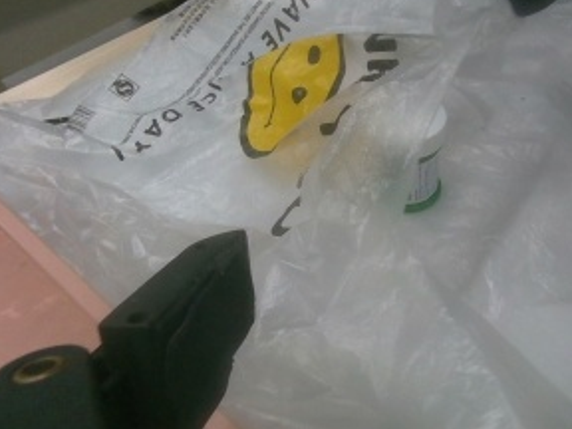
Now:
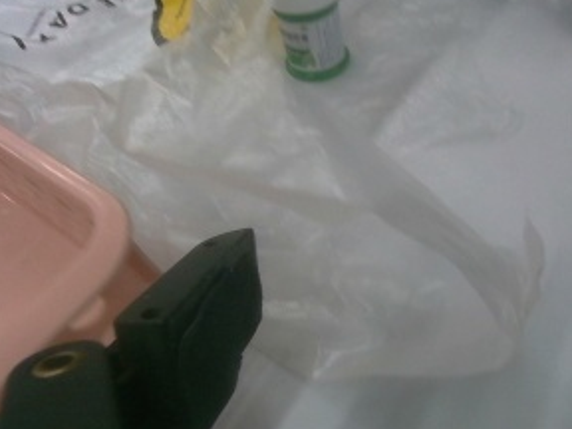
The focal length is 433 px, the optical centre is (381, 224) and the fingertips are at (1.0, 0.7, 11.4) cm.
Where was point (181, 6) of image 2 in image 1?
[270, 115]
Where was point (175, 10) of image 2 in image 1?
[264, 119]
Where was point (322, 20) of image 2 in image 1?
[426, 162]
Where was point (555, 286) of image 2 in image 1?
out of view
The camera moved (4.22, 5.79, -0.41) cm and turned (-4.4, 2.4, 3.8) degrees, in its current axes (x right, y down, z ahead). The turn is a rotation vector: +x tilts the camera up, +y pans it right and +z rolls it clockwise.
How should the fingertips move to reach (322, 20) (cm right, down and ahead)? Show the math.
In image 1: (426, 162)
Lens distortion: small
With the camera's turn undone = (426, 162) rotated by (4.4, -2.4, -3.8) degrees = (403, 126)
Shift in y = 126 − 20 = 106 px
Pixels from centre = 126 − 224 = -98 px
Depth = (focal length × move down − pixels from centre × move ahead) / shift = (433 × 5.79 − (-98) × (-0.41)) / 106 = (2507.07 − 40.18) / 106 = 2466.89 / 106 = 23.3 cm
Right of the camera = (x − centre x) × depth / focal length = (322 − 381) × 23.3 / 433 = -3.2 cm
Down from the camera = (y − centre y) × depth / focal length = (20 − 224) × 23.3 / 433 = -11.0 cm
Offset = (right, down, depth) − fingertips = (-3.2, -11.0, 23.3) − (1.0, 0.7, 11.4) = (-4.2, -11.7, 11.9) cm
Between the fingers? no
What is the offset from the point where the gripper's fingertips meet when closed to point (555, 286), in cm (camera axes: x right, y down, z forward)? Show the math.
In image 1: out of view, so can't triangulate
Estimated depth ≈ 18.0 cm
Right of the camera = (x − centre x) × depth / focal length = (555 − 381) × 18.0 / 433 = 7.2 cm
Down from the camera = (y − centre y) × depth / focal length = (286 − 224) × 18.0 / 433 = 2.6 cm
Offset = (right, down, depth) − fingertips = (7.2, 2.6, 18.0) − (1.0, 0.7, 11.4) = (6.2, 1.9, 6.6) cm
Between the fingers? no
